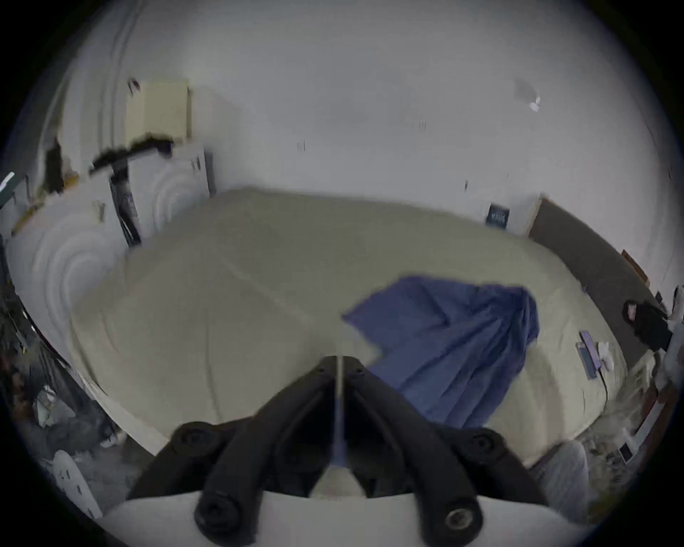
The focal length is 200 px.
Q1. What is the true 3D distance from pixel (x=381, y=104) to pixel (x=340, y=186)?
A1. 52.4 centimetres

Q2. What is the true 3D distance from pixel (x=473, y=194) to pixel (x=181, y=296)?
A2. 142.9 centimetres

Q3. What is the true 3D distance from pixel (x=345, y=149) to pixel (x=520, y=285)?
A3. 102.6 centimetres

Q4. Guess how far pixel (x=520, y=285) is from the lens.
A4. 50.6 centimetres

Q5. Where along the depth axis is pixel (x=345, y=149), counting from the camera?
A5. 95.7 centimetres

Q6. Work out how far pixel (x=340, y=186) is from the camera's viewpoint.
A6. 108.9 centimetres

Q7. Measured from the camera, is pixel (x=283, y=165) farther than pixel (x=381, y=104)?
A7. Yes

